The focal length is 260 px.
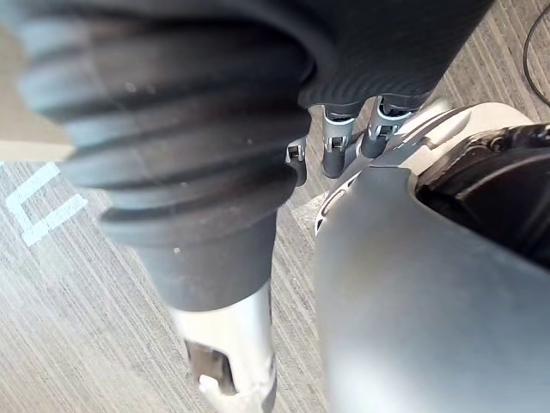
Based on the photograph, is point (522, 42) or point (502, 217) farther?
point (522, 42)

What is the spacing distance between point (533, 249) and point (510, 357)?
6.5 centimetres

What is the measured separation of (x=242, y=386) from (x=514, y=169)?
7.02 inches

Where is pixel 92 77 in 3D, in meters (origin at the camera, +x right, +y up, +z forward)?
(-0.031, 0.024, 0.045)

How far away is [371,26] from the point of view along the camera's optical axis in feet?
0.22

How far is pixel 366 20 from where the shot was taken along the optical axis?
6.4cm

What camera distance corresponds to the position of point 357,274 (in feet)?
0.44

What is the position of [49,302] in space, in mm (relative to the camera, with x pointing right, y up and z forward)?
(-772, -299, 903)

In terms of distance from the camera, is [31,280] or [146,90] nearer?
[146,90]

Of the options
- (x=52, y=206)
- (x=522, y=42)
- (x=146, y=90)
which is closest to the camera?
(x=146, y=90)

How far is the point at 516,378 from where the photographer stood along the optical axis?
7.0cm

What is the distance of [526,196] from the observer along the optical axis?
130 mm

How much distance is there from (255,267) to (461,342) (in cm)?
7.5

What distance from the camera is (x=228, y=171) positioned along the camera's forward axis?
2.12 inches

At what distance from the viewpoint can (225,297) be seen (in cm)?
6.3

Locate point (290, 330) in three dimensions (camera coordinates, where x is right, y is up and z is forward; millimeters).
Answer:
(60, -307, 700)

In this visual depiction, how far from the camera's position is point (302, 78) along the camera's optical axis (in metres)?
0.06

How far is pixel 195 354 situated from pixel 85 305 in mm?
1029

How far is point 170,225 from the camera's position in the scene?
0.05 m

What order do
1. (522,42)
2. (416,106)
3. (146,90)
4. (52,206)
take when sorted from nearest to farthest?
1. (146,90)
2. (416,106)
3. (522,42)
4. (52,206)

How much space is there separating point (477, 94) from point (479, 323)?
64.6cm

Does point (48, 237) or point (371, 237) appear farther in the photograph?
point (48, 237)

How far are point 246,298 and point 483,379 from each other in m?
0.08
